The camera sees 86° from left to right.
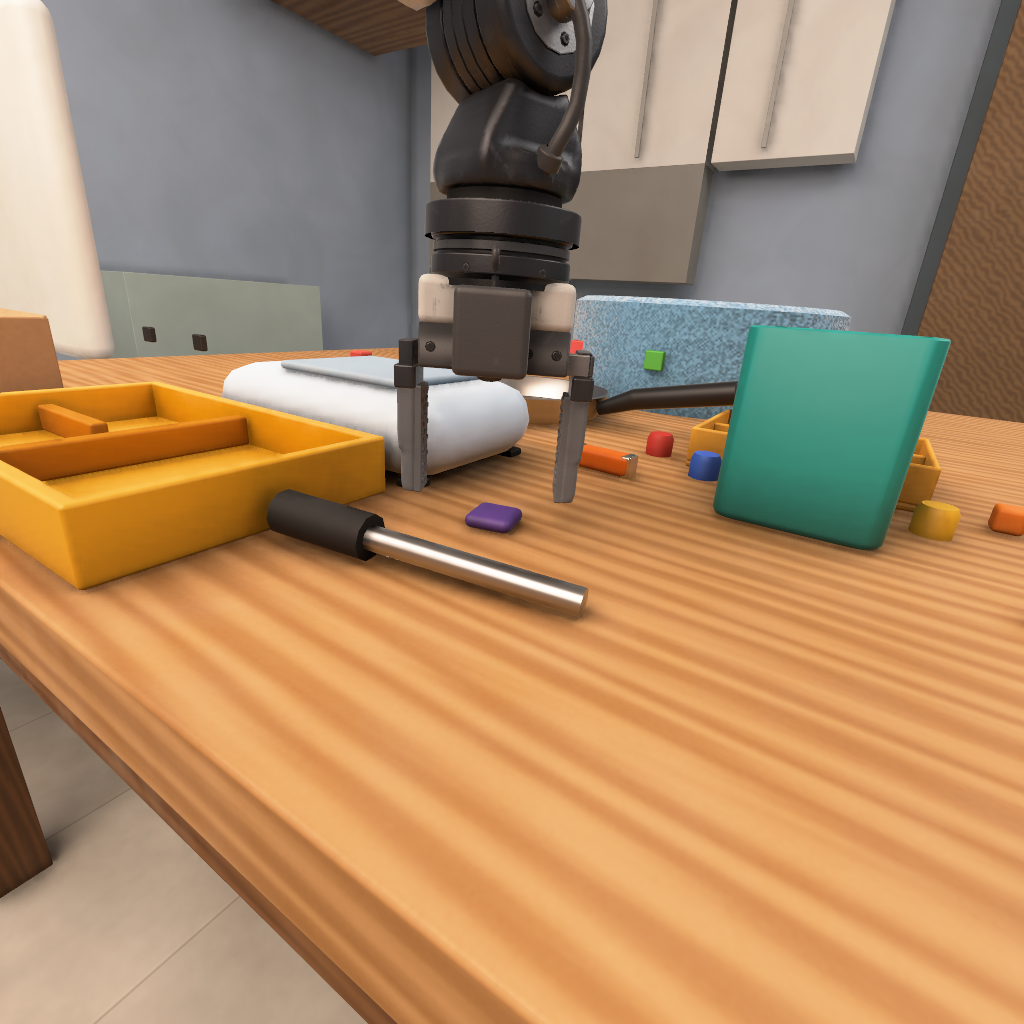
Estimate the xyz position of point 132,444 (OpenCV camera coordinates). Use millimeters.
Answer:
(-224, -40, 322)

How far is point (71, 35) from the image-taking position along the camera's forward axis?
1.644 metres

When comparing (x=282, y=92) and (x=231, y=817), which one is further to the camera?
(x=282, y=92)

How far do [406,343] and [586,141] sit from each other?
7.849ft

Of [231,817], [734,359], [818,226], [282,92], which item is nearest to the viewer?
[231,817]

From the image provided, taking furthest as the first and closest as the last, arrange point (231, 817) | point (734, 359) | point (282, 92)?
point (282, 92), point (734, 359), point (231, 817)

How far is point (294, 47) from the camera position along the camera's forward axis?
2.199 meters

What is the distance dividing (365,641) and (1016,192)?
220.5cm

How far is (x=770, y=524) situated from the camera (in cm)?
31.3

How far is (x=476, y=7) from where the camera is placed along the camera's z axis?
0.198 metres

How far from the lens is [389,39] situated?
232.2cm

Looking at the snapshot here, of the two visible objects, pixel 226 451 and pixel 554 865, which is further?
pixel 226 451

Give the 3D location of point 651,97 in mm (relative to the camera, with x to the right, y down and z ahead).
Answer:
(513, -1525, 2006)

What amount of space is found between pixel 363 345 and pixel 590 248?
1273 millimetres

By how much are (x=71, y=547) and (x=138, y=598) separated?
29 millimetres

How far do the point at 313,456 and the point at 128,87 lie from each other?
233.7cm

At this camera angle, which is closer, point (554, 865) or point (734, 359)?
point (554, 865)

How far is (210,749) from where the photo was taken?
14.1 centimetres

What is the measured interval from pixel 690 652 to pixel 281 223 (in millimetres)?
2704

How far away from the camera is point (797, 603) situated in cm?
23.5

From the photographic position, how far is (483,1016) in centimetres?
10.0

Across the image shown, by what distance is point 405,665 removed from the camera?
17.8 cm

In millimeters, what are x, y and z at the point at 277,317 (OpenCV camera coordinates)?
(-940, -780, 2186)
